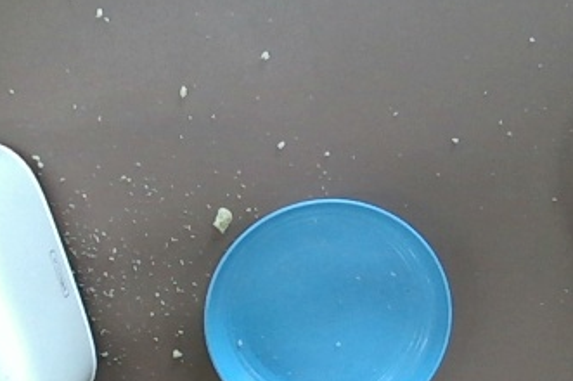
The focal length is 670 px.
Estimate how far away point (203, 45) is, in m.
0.515
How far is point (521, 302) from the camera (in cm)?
55.5
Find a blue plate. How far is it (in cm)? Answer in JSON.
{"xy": [328, 316], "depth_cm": 55.6}
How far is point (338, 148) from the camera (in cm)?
53.0
